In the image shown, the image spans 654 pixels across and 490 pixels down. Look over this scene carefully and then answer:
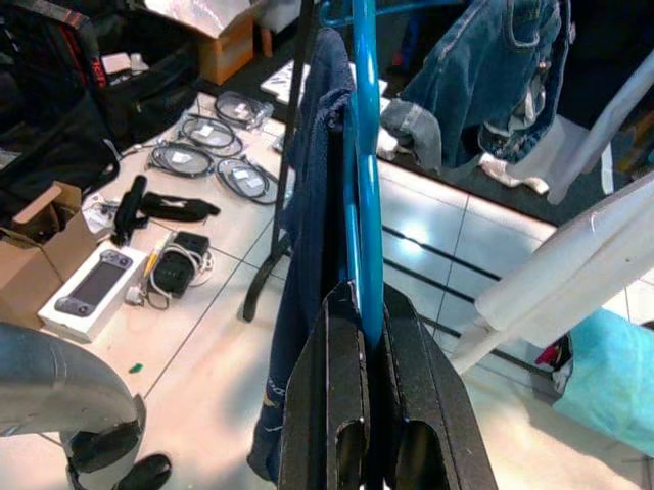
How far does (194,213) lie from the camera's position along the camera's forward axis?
1050 mm

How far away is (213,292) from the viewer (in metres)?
0.967

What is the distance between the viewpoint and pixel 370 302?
0.077 metres

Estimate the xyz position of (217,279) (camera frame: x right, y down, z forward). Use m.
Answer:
(-0.265, 0.098, 0.989)

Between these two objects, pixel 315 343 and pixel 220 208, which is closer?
pixel 315 343

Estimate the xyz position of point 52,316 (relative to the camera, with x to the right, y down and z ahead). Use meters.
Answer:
(-0.570, 0.163, 0.848)

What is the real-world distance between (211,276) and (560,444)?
0.874 meters

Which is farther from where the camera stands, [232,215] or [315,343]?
[232,215]

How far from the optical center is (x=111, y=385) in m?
0.451

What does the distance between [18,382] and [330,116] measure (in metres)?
0.361

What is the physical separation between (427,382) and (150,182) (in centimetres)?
118.1

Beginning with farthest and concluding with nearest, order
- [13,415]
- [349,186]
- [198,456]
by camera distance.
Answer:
[198,456] → [13,415] → [349,186]

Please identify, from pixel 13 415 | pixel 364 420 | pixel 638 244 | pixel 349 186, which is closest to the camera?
pixel 364 420

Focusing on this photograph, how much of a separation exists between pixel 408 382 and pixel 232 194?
1.135 m

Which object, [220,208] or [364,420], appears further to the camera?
[220,208]

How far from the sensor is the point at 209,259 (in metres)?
1.005

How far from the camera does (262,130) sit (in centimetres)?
131.8

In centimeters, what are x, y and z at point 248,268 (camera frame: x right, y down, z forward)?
(-19.4, 7.5, 101.7)

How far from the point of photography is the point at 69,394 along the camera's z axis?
1.280 ft

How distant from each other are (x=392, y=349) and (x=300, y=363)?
0.055 ft

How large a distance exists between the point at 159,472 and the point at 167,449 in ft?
0.216

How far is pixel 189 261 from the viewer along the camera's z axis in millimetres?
963

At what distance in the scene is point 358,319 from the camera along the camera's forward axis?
0.259ft
